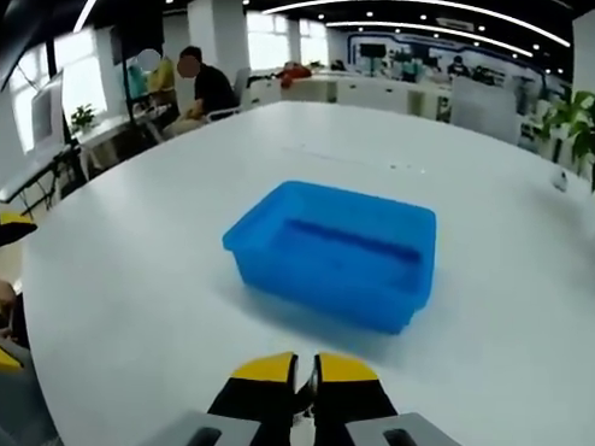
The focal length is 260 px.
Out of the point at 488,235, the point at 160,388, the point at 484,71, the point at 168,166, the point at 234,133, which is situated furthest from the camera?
the point at 484,71

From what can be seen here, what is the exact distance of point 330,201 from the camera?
0.271 m

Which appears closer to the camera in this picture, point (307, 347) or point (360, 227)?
point (307, 347)

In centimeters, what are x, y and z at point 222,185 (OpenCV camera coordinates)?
(-12.6, -6.4, 41.1)

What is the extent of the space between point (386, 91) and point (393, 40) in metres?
3.708

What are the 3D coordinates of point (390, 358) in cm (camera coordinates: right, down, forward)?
(7.0, 10.2, 16.4)

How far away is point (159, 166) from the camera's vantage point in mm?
527

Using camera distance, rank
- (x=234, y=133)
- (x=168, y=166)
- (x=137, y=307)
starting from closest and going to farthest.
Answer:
(x=137, y=307) < (x=168, y=166) < (x=234, y=133)

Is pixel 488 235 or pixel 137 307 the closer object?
pixel 137 307

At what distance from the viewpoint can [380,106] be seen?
233.0cm

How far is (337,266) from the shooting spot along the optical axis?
244mm

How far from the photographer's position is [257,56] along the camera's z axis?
4.667 m

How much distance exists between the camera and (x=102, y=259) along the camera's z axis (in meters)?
0.270

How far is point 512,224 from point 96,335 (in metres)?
0.547

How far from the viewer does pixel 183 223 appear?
0.325m

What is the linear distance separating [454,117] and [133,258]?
158.3 centimetres

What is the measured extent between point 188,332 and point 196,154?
473 millimetres

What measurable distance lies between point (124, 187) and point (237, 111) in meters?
1.671

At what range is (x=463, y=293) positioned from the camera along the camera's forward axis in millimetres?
203

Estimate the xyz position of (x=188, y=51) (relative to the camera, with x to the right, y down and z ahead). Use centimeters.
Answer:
(-89.3, -140.4, 158.9)

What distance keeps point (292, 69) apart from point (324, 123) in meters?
2.644

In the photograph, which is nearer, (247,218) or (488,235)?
(247,218)

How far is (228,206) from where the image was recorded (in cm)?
35.3
